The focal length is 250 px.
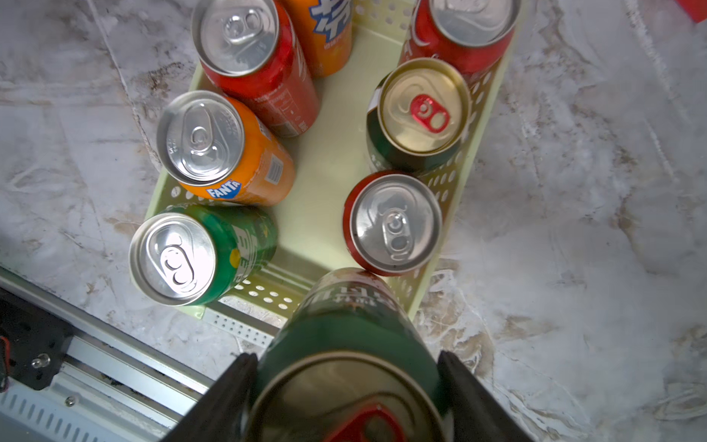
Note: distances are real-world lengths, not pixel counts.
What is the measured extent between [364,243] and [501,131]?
8.27 inches

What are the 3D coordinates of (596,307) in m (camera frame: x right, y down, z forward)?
(0.251, 0.083, 0.268)

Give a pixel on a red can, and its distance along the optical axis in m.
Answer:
[394,223], 0.152 m

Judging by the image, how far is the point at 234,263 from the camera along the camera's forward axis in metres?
0.169

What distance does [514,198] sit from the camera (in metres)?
0.267

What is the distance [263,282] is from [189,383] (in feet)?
0.443

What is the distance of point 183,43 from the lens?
26.8 cm

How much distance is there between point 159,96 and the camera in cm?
26.9

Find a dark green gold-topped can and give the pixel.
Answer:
[422,112]

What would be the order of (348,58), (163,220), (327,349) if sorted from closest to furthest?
(327,349) < (163,220) < (348,58)

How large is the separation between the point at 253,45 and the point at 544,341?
35.6 centimetres

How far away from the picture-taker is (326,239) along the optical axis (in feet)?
0.880

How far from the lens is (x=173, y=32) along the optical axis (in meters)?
0.268

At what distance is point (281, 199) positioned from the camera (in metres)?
0.250

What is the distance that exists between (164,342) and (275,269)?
0.144 metres

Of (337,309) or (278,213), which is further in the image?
(278,213)

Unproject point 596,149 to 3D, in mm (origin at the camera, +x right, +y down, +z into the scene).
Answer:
(248, -68, 266)

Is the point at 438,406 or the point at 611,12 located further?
the point at 611,12

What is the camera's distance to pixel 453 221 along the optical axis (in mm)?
268
